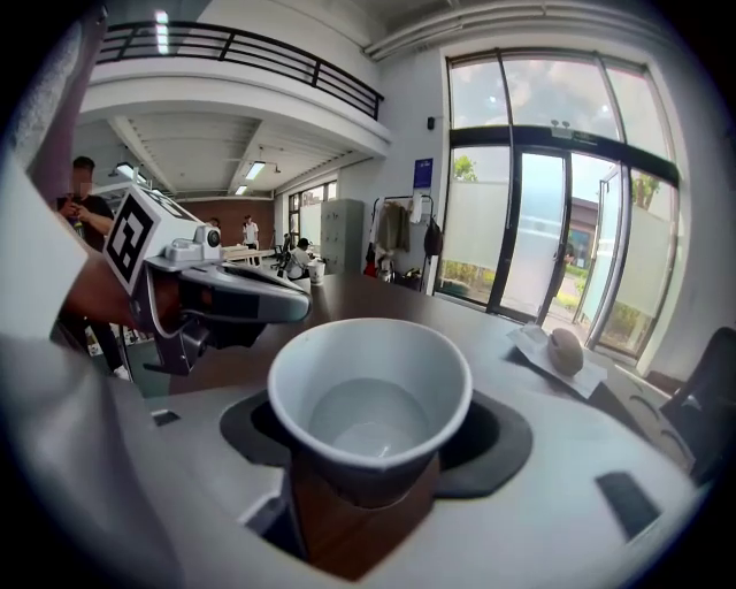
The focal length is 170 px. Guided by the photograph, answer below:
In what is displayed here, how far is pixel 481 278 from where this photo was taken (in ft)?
7.708

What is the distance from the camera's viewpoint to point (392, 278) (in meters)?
2.729

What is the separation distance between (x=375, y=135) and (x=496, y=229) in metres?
2.414

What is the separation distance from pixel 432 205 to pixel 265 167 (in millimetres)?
4308

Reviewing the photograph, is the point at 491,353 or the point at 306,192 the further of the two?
the point at 306,192

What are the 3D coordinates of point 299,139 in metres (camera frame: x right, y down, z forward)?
(-1.297, -2.665, 2.431)

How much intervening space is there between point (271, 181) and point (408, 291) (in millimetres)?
6363

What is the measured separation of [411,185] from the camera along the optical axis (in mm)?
2445

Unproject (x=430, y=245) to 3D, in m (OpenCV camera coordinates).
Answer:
(0.761, -0.529, 2.116)

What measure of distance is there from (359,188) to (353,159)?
63.1 centimetres

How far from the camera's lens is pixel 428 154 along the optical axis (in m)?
2.138

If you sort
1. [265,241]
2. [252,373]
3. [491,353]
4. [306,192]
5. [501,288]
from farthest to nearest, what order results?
[265,241] > [306,192] > [501,288] > [491,353] > [252,373]

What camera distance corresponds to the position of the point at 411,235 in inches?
101.63

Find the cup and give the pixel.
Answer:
(370, 391)

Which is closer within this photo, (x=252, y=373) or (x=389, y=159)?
(x=252, y=373)

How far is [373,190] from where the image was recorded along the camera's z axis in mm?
2963

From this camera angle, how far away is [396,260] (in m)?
2.862

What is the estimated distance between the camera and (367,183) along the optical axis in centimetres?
301.6
